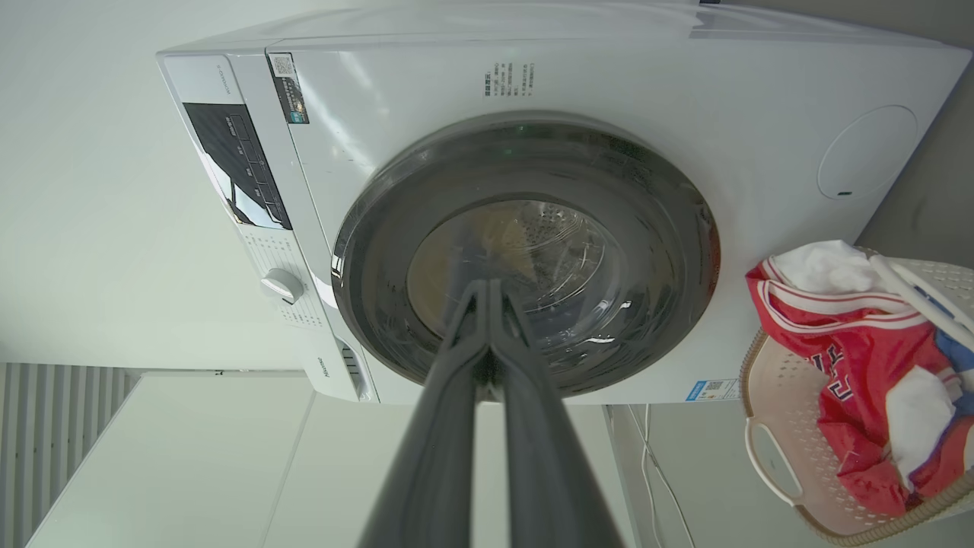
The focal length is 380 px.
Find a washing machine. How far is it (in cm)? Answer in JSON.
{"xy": [587, 151], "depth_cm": 35.2}
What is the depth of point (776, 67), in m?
0.349
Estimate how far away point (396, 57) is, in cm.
34.2
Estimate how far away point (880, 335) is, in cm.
40.5
